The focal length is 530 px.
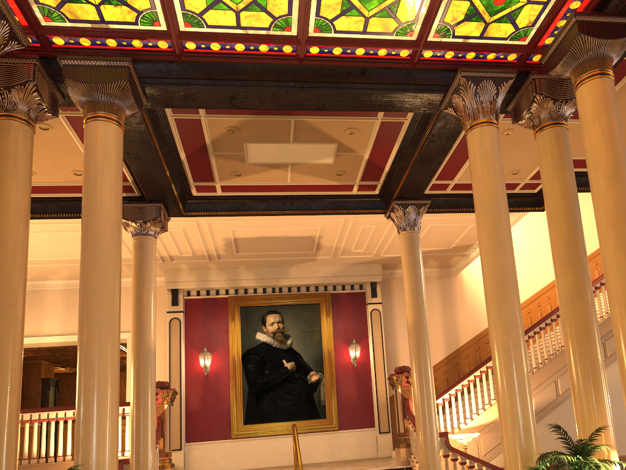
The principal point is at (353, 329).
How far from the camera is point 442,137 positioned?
6985mm

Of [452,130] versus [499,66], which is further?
[452,130]

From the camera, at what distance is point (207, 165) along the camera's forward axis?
25.6 feet

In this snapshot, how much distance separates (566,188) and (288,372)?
8.59 meters

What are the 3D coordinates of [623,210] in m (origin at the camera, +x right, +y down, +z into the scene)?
(2.42, -1.08, 4.82)

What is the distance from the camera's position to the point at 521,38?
569 cm

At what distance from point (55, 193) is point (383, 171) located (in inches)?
202

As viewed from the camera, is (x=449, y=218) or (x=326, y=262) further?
(x=326, y=262)

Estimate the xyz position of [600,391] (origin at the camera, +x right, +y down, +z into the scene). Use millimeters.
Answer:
(2474, 617, 5332)

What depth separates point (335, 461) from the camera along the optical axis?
41.7ft

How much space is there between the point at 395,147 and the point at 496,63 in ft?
6.50

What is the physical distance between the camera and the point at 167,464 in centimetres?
874

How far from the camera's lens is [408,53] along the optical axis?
5.77 metres

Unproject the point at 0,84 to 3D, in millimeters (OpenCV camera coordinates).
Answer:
(-3293, -2261, 4897)

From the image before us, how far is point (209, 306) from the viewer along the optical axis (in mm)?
13008

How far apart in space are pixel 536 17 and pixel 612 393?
7.35m

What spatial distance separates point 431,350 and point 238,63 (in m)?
9.51

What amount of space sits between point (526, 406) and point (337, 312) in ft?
28.3

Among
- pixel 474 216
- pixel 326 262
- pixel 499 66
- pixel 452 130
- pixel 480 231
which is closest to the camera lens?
pixel 480 231

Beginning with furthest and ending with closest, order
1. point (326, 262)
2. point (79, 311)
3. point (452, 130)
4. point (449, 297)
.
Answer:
point (449, 297), point (326, 262), point (452, 130), point (79, 311)

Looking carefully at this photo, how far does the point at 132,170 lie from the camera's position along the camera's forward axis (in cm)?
717

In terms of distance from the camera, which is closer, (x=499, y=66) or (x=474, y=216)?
(x=499, y=66)

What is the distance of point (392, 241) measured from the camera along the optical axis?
11964 millimetres
